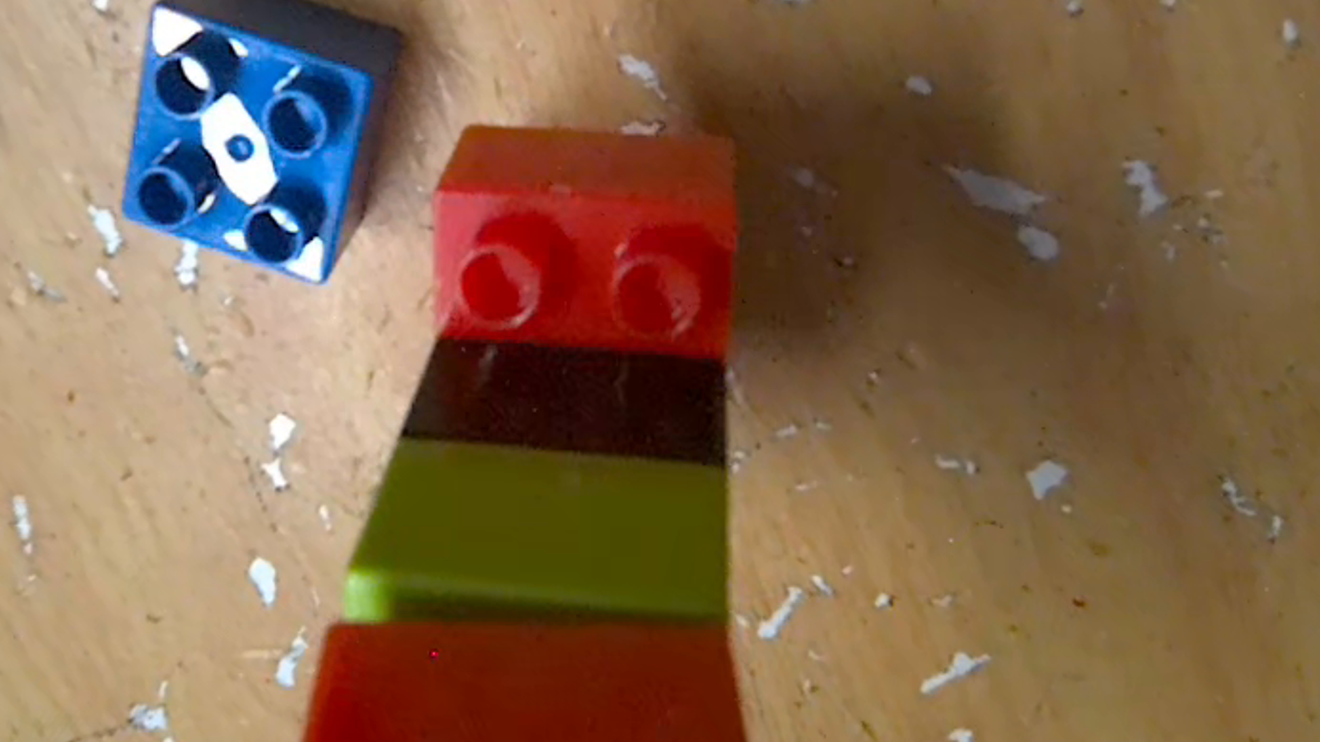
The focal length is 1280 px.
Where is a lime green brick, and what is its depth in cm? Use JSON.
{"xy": [502, 527], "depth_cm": 10.8}
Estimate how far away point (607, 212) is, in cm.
12.9
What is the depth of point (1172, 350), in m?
0.185
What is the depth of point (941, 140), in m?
0.179
